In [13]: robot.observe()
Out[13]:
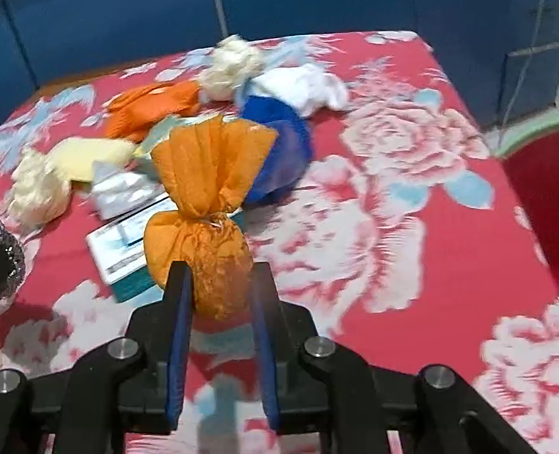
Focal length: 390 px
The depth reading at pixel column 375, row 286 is 20.2 cm.
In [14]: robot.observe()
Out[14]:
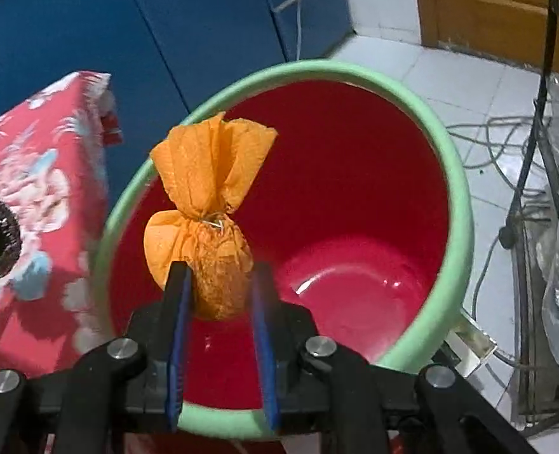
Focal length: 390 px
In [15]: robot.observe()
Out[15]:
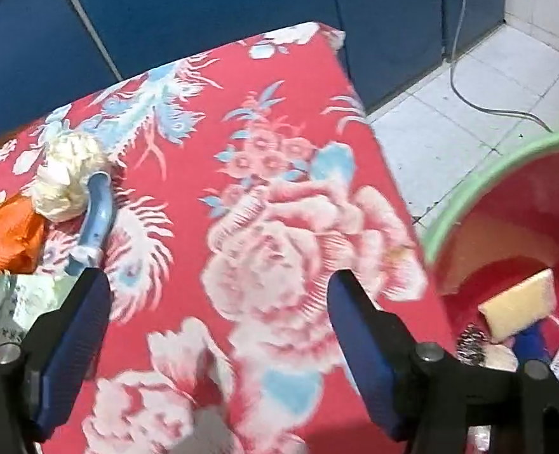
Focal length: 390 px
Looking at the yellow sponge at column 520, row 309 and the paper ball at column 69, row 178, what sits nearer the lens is the paper ball.
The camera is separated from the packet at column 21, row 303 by 20.0 cm.
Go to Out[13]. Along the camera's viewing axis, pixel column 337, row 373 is 7.7 cm out.
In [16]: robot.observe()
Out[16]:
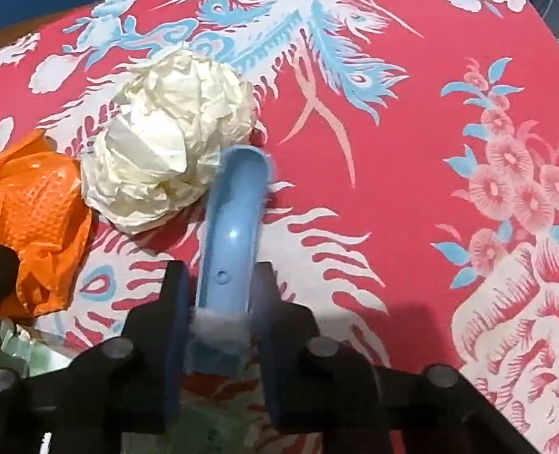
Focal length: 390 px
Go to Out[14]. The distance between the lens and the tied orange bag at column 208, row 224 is 12.8 cm.
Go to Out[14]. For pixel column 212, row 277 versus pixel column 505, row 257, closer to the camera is pixel column 212, row 277.
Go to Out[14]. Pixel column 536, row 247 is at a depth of 58.2 cm.
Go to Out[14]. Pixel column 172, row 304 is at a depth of 9.8 cm.
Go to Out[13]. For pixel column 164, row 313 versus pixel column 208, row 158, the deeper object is pixel column 208, row 158.
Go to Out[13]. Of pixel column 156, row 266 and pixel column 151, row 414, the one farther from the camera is pixel column 156, row 266.
